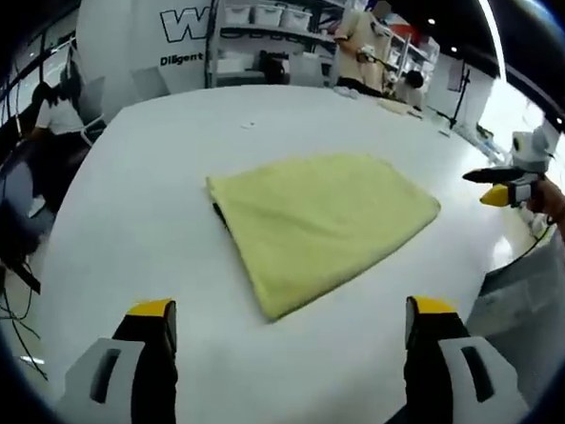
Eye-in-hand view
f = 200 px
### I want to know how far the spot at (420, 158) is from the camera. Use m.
0.493m.

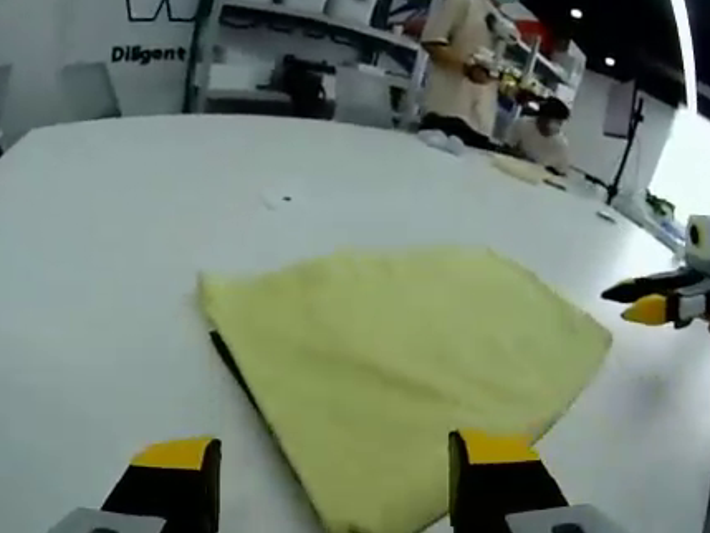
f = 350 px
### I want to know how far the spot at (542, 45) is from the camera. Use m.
3.504m.

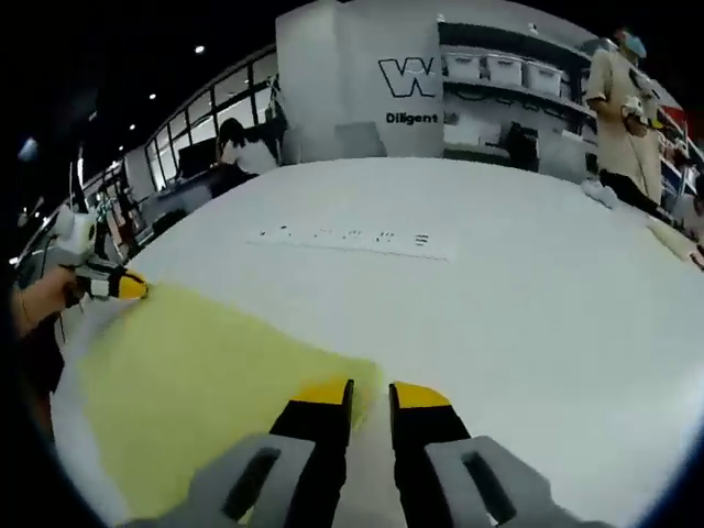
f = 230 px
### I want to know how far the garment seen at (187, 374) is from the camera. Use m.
0.132m.

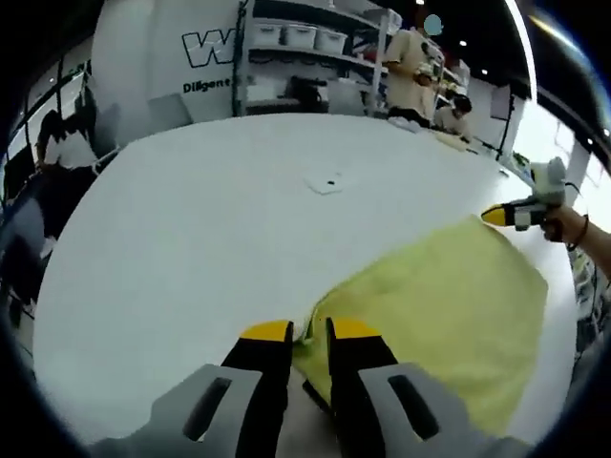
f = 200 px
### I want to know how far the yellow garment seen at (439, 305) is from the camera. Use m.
0.142m.

